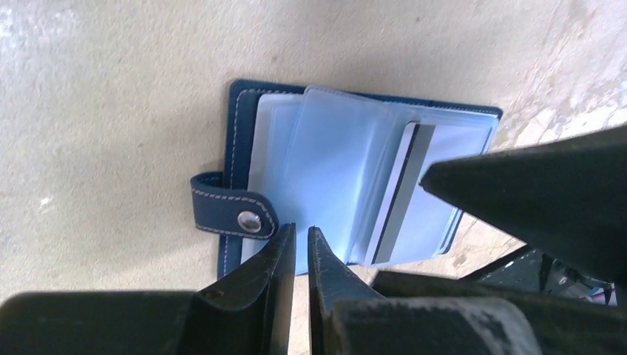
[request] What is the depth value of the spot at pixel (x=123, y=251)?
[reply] about 0.137 meters
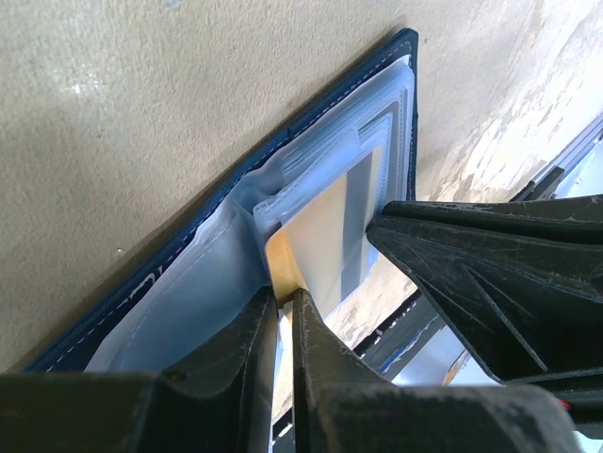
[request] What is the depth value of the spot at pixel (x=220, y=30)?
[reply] about 0.091 meters
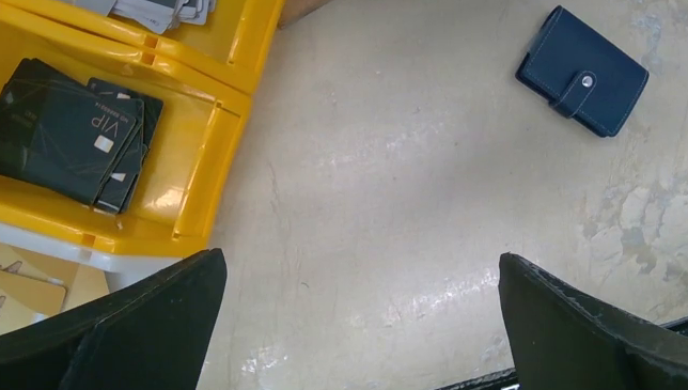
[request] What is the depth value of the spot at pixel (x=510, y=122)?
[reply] about 0.394 meters
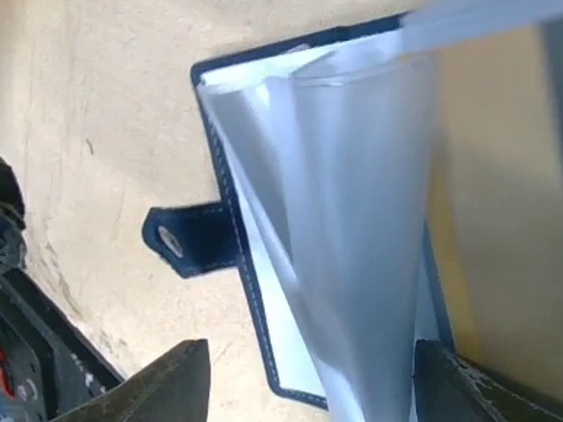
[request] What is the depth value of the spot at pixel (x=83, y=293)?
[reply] about 0.311 meters
